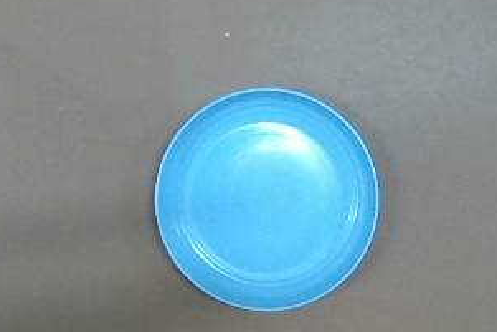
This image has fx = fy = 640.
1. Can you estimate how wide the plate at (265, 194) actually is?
198 mm
